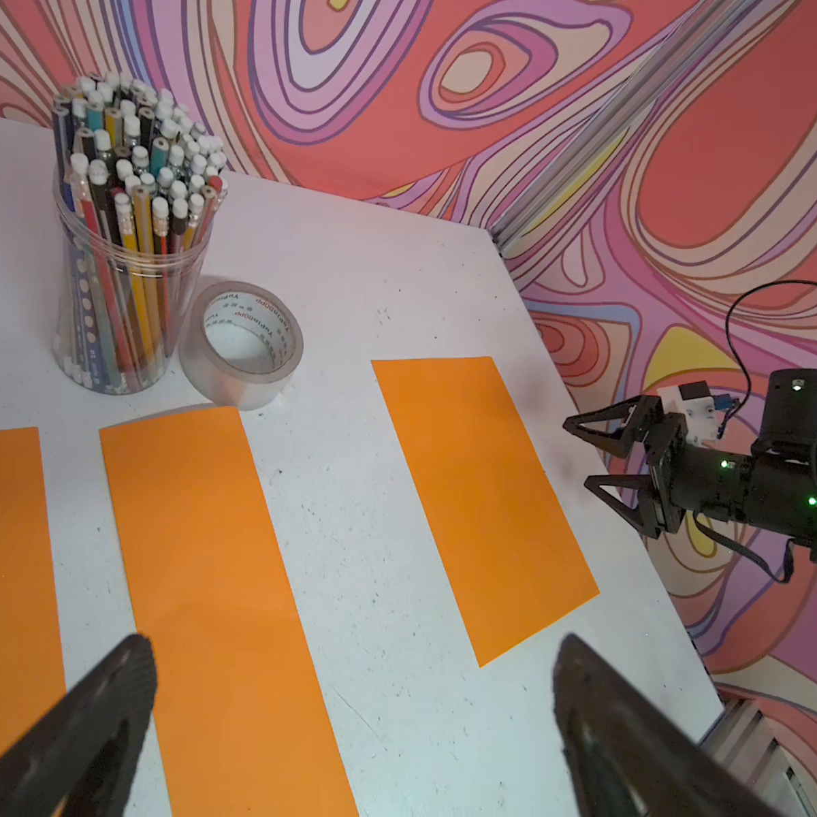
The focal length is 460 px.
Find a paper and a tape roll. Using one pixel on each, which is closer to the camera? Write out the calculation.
Paper: at (246, 739), depth: about 29.5 cm
Tape roll: at (242, 344), depth: about 42.9 cm
Depths: 29.5 < 42.9
Answer: paper
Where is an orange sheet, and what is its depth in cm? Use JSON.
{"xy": [505, 540], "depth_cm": 48.3}
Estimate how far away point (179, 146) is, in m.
0.23
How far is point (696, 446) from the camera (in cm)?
42.9
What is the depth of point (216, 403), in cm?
38.9
